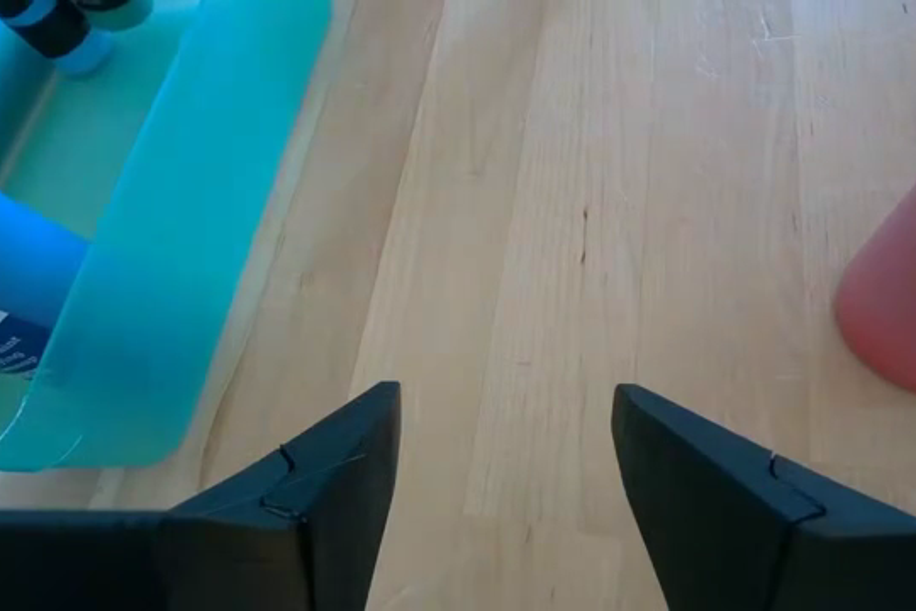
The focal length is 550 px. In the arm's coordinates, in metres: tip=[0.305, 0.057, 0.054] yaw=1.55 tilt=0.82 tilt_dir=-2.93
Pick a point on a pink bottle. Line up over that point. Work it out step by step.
Pink bottle: pixel (915, 294)
Spot straight below the gripper: (541, 462)
Error right in the picture ~ 0.091 m
Error up in the picture ~ 0.026 m
Picture right, in the arm's axes = (cos(yaw), sin(yaw)) = (cos(1.55), sin(1.55)) = (0.021, 1.000)
Picture up, in the arm's axes = (-sin(yaw), cos(yaw)) = (-1.000, 0.021)
Move = error right * picture right + error up * picture up = 0.091 * (0.021, 1.000) + 0.026 * (-1.000, 0.021) = (-0.024, 0.092) m
Goal = tip + move = (0.305, 0.057) + (-0.024, 0.092) = (0.281, 0.149) m
Distance to move = sqrt((-0.024)**2 + 0.092**2) = 0.095 m
Already lined up (within 0.02 m)? 0.095 >= 0.02, so no
